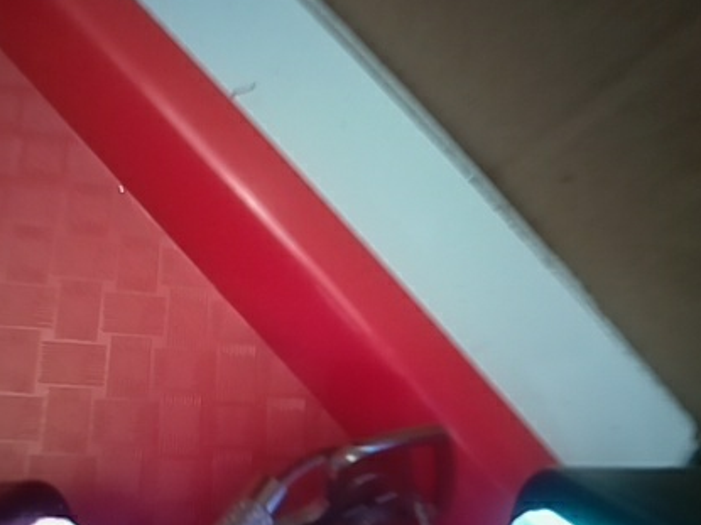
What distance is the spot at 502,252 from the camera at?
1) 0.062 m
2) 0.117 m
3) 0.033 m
2)
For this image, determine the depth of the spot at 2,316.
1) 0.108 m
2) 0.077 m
2)
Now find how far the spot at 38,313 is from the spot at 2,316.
0.005 m
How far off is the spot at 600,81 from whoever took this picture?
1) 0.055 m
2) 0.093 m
2)
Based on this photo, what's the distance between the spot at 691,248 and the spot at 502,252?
0.033 m
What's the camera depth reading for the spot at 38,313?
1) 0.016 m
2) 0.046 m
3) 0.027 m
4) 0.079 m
4)
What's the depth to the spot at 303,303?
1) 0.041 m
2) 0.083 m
2)
